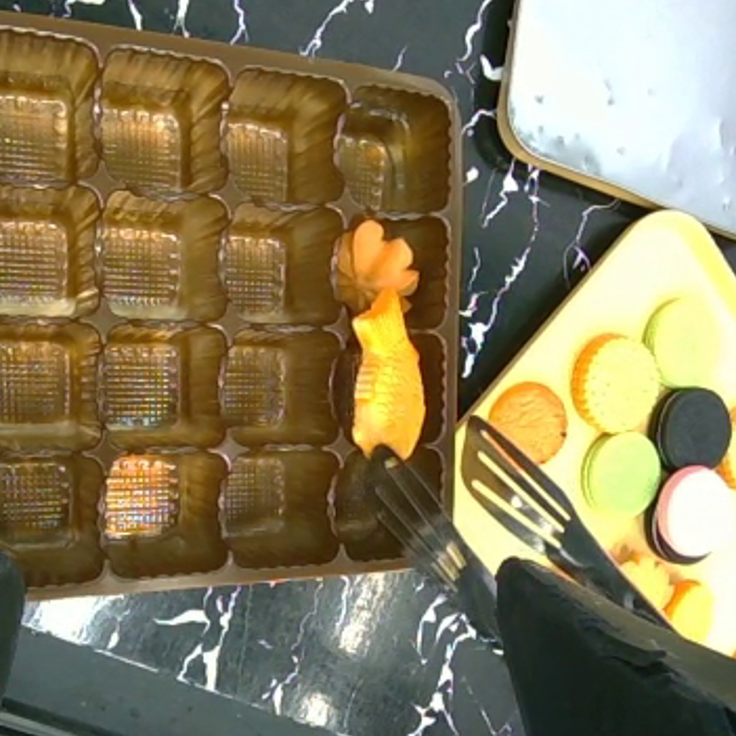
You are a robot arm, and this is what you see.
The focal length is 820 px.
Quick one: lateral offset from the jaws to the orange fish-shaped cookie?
right: 0.042 meters
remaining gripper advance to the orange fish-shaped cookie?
approx. 0.137 meters
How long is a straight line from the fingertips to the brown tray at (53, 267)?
approx. 0.191 meters
